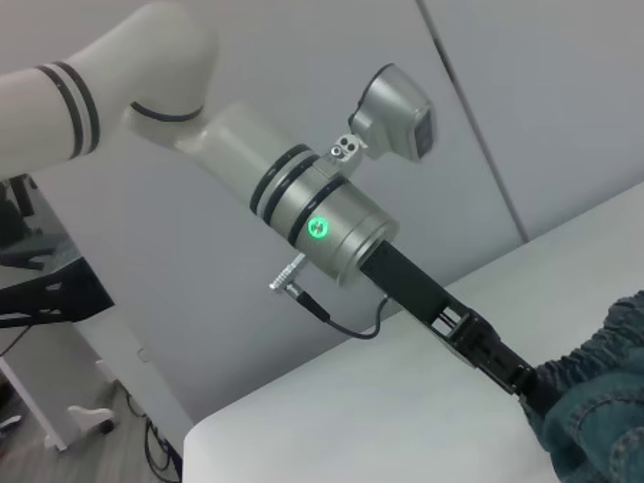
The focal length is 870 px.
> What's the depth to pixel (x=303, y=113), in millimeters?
803mm
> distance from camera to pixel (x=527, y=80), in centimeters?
82.3cm
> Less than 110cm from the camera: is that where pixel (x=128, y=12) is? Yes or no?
yes
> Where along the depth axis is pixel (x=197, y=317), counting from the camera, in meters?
0.860m
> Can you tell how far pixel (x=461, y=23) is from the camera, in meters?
0.797m
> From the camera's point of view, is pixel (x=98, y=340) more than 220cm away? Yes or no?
no
